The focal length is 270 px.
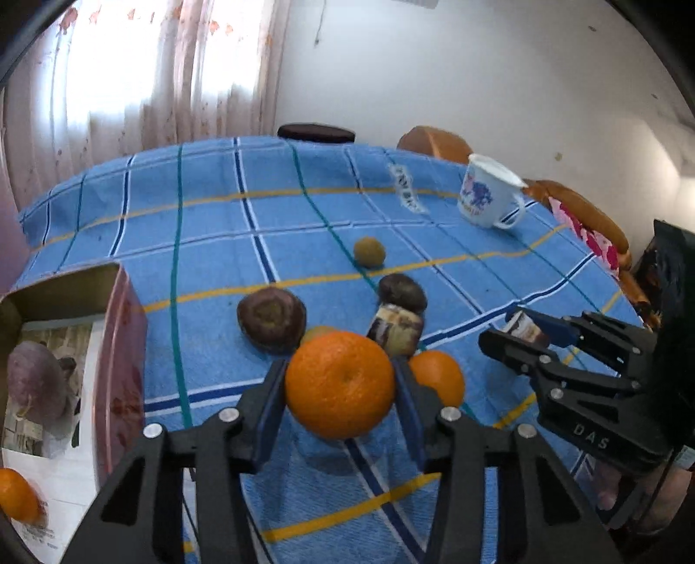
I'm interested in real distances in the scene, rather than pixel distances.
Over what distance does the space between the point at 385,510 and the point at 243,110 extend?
2.145 m

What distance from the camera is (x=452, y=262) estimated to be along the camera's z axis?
26.0 cm

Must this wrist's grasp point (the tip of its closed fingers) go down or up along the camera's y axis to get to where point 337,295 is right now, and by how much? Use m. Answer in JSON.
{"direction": "up", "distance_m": 0.036}

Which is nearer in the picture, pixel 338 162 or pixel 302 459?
pixel 302 459

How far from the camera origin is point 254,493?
0.305ft

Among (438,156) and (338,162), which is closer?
(338,162)

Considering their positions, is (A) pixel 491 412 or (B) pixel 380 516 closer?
(B) pixel 380 516

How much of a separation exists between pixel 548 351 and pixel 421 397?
89 mm

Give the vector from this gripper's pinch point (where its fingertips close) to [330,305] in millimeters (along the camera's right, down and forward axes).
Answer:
(-6, -29, 60)

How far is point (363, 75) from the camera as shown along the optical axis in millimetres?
1691

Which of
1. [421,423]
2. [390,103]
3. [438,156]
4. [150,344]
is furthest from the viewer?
[390,103]

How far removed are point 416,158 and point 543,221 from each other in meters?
0.253

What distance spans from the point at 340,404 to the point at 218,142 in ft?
1.166

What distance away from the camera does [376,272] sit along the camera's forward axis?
0.229 metres

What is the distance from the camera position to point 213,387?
0.129 m

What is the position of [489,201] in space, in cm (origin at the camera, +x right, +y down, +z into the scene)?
(22.4, -14.4, 33.4)

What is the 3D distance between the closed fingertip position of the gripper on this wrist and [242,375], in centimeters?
5.6

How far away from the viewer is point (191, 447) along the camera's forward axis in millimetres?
63

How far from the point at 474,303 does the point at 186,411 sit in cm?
23.3

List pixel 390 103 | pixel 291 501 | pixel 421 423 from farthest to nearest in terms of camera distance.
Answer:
pixel 390 103, pixel 291 501, pixel 421 423

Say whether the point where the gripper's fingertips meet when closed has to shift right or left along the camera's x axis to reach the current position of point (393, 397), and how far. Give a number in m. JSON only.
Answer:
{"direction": "right", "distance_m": 0.022}

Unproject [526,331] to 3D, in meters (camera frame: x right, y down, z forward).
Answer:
(0.115, 0.021, 0.132)

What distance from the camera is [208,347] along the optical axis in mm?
146

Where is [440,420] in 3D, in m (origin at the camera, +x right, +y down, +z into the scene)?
(0.031, 0.038, 0.072)

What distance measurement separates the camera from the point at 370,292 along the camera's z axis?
20.9 cm

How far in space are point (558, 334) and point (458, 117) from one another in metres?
2.515

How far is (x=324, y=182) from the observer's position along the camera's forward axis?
0.325 meters
